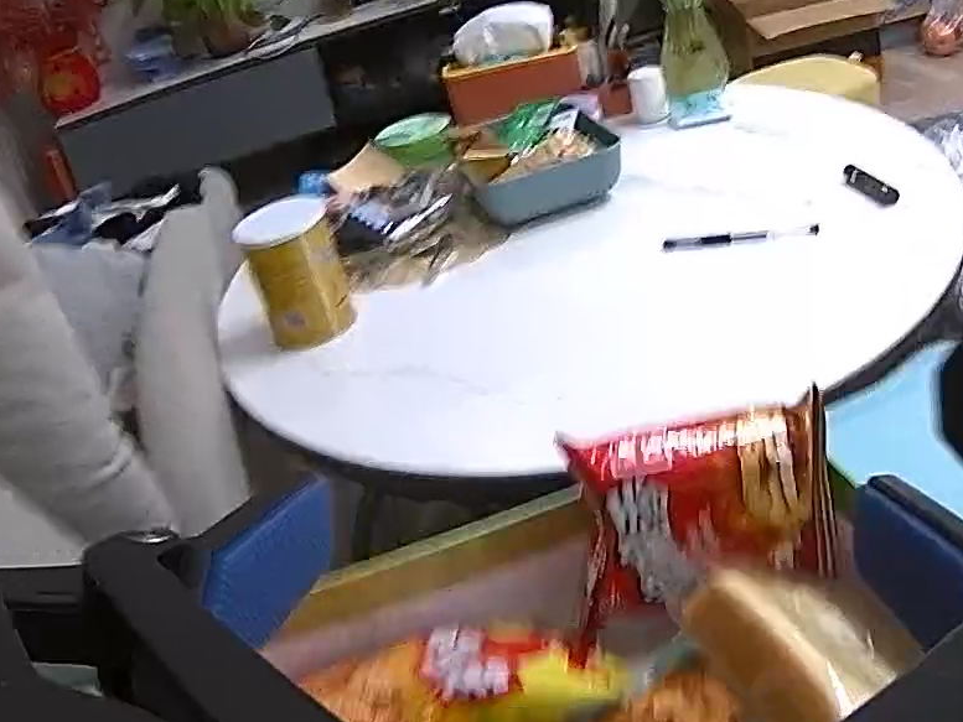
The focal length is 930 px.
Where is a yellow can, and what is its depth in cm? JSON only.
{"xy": [288, 248], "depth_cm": 78.4}
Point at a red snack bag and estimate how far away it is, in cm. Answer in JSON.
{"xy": [687, 499], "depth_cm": 32.8}
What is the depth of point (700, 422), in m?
0.338
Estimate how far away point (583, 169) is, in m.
0.951
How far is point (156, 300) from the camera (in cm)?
76.3
